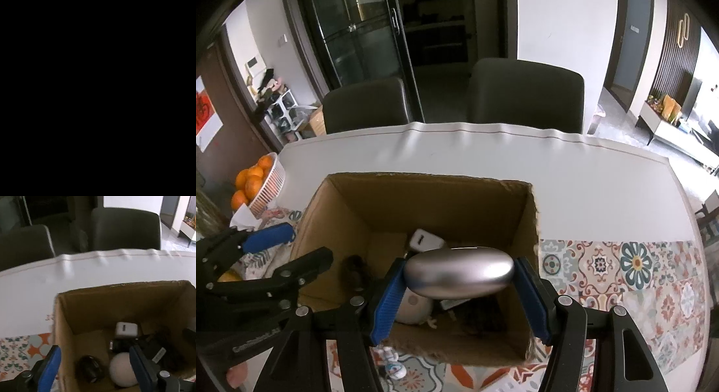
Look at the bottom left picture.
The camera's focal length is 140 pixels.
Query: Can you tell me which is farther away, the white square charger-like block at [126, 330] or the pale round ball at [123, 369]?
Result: The white square charger-like block sits farther back.
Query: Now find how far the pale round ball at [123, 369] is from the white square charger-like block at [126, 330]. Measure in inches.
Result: Around 3.1 inches.
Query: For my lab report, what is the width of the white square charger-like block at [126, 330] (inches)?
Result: The white square charger-like block at [126, 330]: about 1.2 inches.
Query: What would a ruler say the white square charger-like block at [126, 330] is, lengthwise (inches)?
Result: That's around 1.8 inches.
